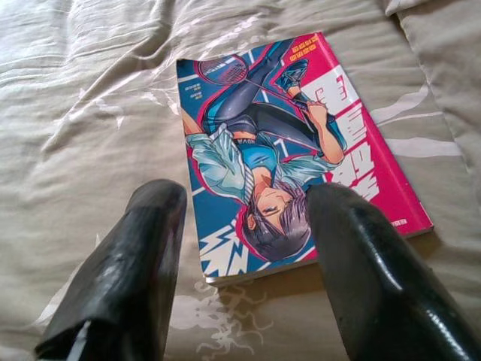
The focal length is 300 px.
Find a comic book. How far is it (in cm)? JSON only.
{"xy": [278, 122], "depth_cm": 24.1}
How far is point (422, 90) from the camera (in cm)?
22.4
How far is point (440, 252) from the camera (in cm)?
17.9
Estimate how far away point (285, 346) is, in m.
0.18
